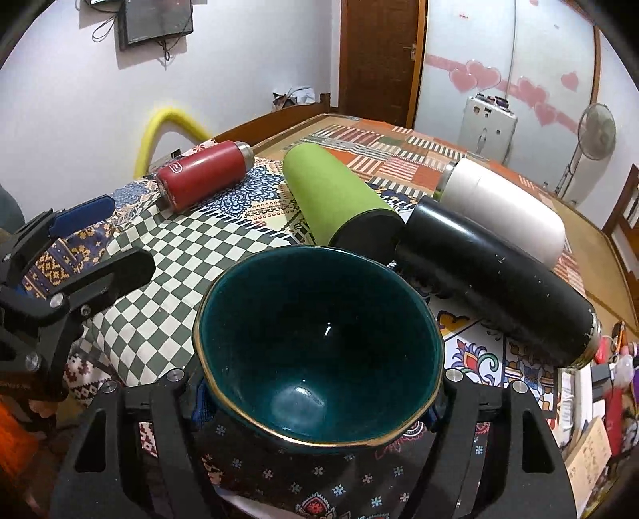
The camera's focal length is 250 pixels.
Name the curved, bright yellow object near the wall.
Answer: A bent yellow tube
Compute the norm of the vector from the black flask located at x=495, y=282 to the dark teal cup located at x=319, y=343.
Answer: 12.4 cm
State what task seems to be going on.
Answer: A gripper seems to be holding or moving a teal bowl over a table.
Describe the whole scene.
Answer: A glossy dark teal bowl with a gold rim is close to the camera, between black gripper parts, above a table covered with a patterned patchwork cloth. Red, green, white and black cylindrical containers lie on the table. Behind it are a pale wall, a brown door and glossy white panels decorated with pink hearts.
